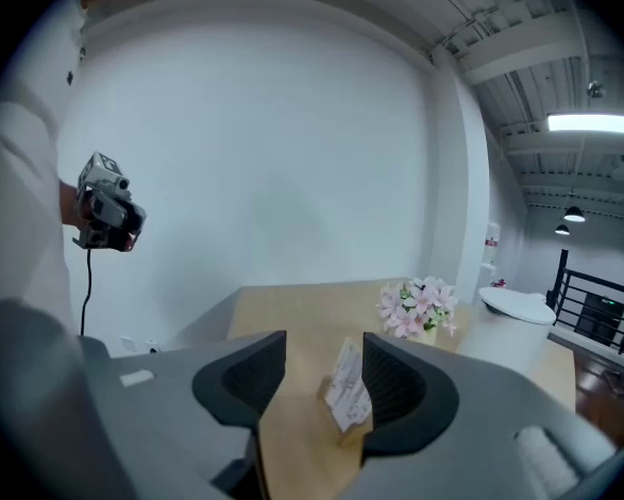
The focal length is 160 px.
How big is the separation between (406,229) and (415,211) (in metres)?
0.15

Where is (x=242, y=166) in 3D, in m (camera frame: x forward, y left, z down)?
(0.641, 0.307, -0.368)

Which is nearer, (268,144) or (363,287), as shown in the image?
(268,144)

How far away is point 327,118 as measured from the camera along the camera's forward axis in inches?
27.38

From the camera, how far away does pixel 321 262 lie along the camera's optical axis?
0.81 metres

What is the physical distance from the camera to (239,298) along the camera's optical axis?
610 millimetres

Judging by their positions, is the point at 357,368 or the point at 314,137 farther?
the point at 314,137

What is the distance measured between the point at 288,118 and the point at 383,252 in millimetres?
882

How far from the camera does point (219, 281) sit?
688 mm

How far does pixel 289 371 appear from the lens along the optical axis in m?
0.29

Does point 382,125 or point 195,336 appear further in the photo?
point 382,125

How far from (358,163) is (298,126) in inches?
14.21

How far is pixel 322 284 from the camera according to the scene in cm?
80.2

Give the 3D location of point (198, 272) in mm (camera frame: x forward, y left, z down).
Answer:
(656, 525, 102)

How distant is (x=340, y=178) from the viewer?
2.513ft

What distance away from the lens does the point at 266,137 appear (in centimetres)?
64.3

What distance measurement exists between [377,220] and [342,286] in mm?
423

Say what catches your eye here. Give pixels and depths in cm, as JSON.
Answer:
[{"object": "card", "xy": [346, 392], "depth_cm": 17.5}]
